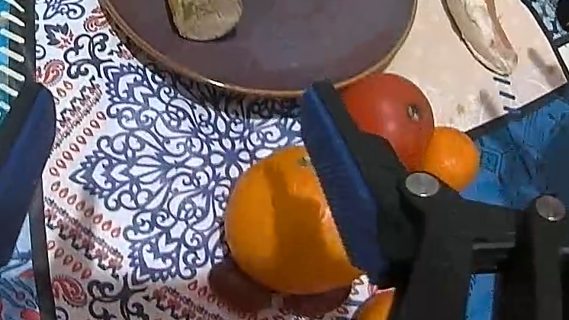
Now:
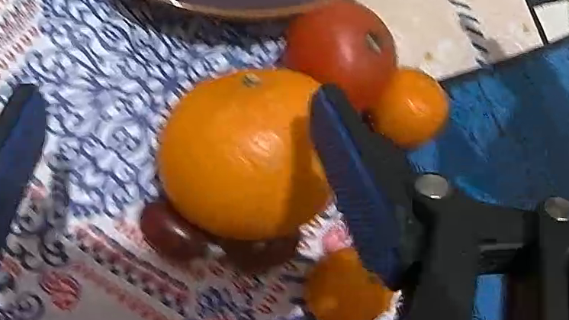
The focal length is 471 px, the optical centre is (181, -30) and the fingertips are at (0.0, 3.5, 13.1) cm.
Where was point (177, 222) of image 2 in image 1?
[242, 280]
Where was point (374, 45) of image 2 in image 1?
[415, 115]
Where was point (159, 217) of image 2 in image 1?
[226, 276]
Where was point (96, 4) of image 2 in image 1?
[158, 88]
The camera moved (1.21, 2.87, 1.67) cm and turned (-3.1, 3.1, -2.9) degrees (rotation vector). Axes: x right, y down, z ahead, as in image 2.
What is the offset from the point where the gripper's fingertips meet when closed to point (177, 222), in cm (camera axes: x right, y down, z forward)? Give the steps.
Same point in image 1: (242, 280)
Lens distortion: too large to triangulate
Depth ~ 15.0 cm
Right of the camera ~ -0.1 cm
Down from the camera ~ 9.0 cm
Offset = (right, down, depth) - fingertips = (-0.1, 9.0, 15.0) - (0.0, 3.5, 13.1) = (-0.1, 5.5, 1.9) cm
Would the fingertips close on that exact spot? no
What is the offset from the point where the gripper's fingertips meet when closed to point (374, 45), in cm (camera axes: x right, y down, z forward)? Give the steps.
Same point in image 1: (415, 115)
Lens distortion: too large to triangulate
Depth ~ 16.9 cm
Right of the camera ~ 7.5 cm
Down from the camera ~ 2.9 cm
Offset = (right, down, depth) - fingertips = (7.5, 2.9, 16.9) - (0.0, 3.5, 13.1) = (7.5, -0.6, 3.8) cm
Would the fingertips close on that exact spot? no
